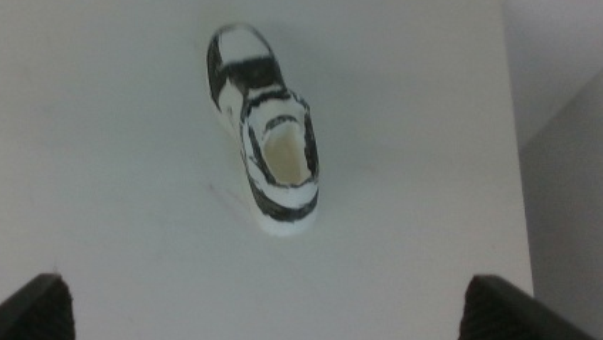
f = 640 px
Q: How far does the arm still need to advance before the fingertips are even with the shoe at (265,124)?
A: 29.0 cm
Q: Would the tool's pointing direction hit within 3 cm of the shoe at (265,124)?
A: nope
